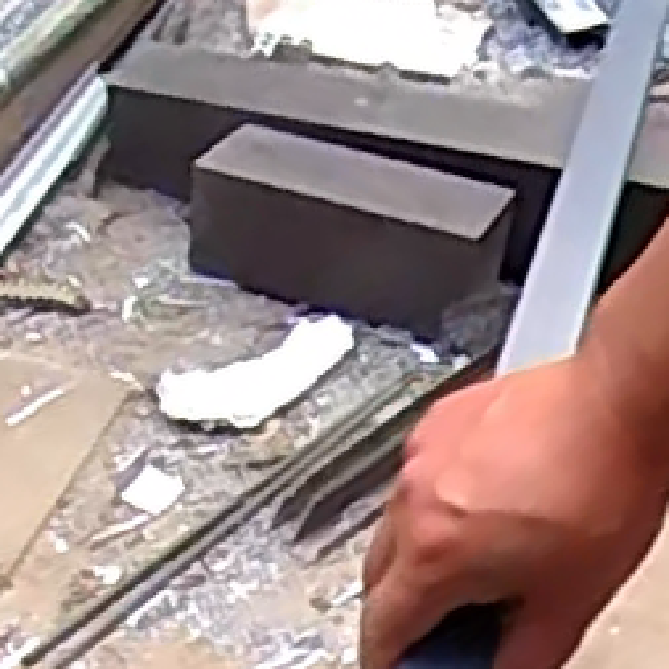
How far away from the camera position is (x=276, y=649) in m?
0.741

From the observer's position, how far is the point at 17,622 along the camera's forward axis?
73.4 centimetres

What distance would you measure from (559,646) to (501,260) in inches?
17.02

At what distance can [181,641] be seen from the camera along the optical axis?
2.428 feet

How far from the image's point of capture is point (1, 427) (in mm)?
868

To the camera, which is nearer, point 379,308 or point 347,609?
point 347,609

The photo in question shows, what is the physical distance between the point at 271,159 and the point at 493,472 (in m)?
0.499

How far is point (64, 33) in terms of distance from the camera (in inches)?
45.38

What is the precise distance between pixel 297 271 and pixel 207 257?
64mm

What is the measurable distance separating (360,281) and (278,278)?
0.183ft

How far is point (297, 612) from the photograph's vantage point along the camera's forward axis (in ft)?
2.504

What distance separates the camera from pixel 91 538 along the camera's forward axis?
0.799m

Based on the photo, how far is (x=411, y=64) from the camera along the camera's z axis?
4.528 ft

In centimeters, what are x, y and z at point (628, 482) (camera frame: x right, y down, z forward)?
(10.7, 5.4, 55.9)

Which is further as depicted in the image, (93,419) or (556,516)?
(93,419)

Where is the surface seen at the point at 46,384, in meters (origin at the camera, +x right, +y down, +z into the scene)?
(-0.173, 0.030, 0.901)

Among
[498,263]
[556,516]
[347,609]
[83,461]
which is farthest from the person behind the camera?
[498,263]

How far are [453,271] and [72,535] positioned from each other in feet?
1.049

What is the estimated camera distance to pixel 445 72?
53.97 inches

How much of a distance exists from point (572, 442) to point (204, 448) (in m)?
0.359

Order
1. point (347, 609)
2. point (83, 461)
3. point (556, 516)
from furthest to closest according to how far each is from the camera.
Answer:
point (83, 461) → point (347, 609) → point (556, 516)

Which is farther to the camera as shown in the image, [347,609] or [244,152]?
[244,152]

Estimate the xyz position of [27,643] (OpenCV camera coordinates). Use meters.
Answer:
(-0.149, 0.150, 0.724)
